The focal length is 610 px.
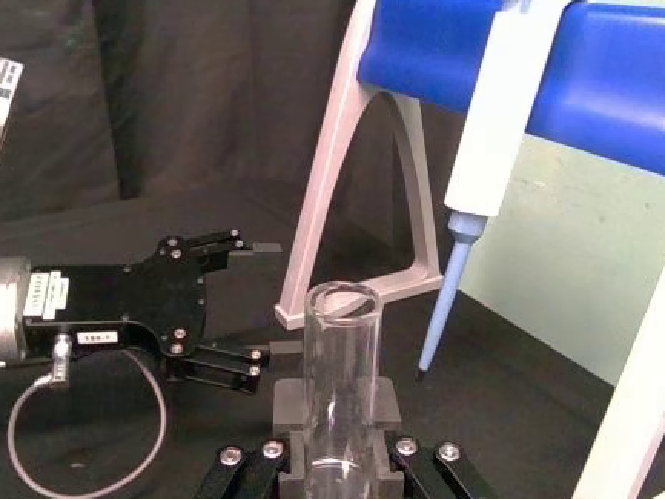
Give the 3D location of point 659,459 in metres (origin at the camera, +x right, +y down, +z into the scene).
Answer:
(0.203, 0.131, 0.402)

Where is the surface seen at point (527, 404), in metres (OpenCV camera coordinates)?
(0.136, 0.108, 0.444)

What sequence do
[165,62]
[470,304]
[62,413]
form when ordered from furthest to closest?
[165,62] > [470,304] > [62,413]

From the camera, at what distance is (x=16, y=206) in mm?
690

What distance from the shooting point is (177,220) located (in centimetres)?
69.8

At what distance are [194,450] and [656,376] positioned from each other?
26.4cm

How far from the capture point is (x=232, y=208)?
73.2 cm

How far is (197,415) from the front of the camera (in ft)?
1.361

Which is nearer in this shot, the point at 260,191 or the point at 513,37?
the point at 513,37

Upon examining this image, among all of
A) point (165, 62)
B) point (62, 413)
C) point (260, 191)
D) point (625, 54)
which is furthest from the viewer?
point (260, 191)

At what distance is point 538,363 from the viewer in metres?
0.488

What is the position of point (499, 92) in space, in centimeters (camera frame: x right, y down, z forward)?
(8.3, -7.9, 30.3)

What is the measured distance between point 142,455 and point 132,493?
0.096 ft

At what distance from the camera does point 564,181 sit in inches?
32.05

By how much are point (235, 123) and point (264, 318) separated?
350mm

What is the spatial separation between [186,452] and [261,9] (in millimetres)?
546

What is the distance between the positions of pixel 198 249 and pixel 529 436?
0.248 m

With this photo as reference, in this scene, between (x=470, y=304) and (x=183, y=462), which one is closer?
(x=183, y=462)

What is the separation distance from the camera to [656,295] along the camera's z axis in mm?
265

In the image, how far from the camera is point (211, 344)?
32.6cm

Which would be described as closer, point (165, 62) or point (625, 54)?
point (625, 54)

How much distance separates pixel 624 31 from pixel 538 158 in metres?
0.580

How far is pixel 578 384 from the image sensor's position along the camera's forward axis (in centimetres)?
46.5
